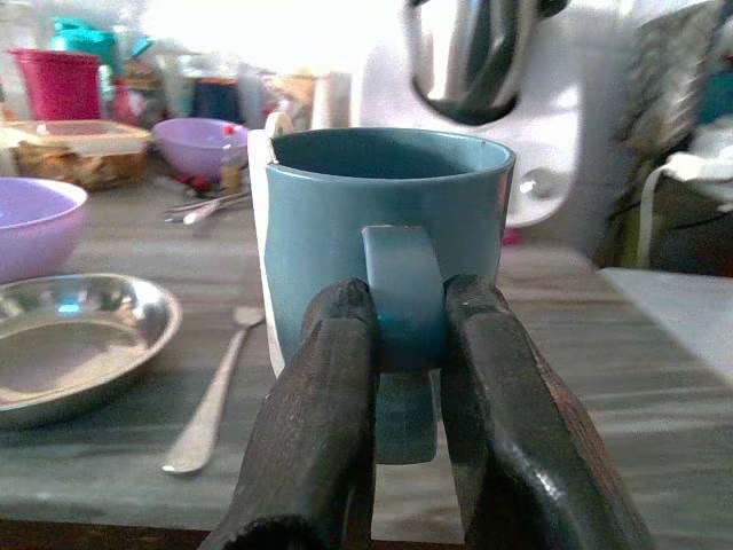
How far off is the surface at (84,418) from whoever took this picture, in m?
0.242 m.
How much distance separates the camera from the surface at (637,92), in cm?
73.6 cm.
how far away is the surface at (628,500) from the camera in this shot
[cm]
5.4 cm.
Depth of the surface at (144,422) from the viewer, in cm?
24.4 cm.
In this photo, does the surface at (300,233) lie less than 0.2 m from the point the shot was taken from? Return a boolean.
True
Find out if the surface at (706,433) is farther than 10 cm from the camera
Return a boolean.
True
